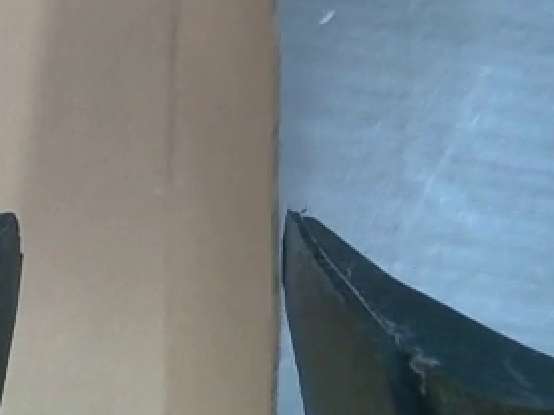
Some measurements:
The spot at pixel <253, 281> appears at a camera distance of 23.1 centimeters.
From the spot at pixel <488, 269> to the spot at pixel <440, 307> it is 14.6 centimeters.
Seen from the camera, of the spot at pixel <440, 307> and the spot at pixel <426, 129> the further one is the spot at pixel <426, 129>.
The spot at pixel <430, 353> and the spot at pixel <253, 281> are 14.6 centimeters apart.
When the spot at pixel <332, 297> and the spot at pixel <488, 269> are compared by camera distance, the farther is the spot at pixel <488, 269>.
